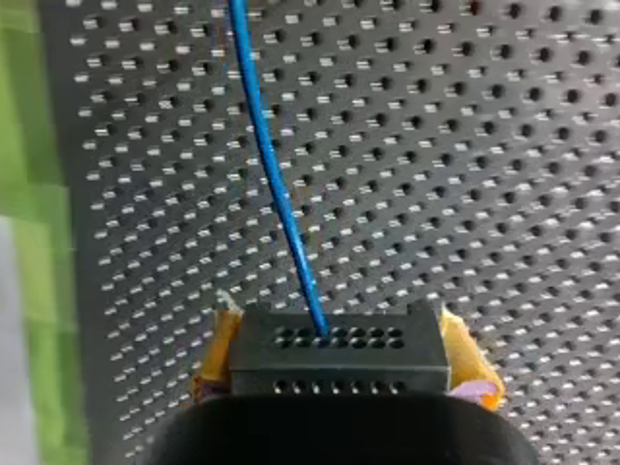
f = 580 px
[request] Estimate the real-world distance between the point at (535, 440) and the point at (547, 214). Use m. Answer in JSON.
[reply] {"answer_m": 0.182}
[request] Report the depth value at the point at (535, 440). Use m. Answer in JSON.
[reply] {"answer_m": 0.418}
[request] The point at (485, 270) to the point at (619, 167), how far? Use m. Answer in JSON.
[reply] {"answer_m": 0.095}
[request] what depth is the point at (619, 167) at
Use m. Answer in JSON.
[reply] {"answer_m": 0.321}
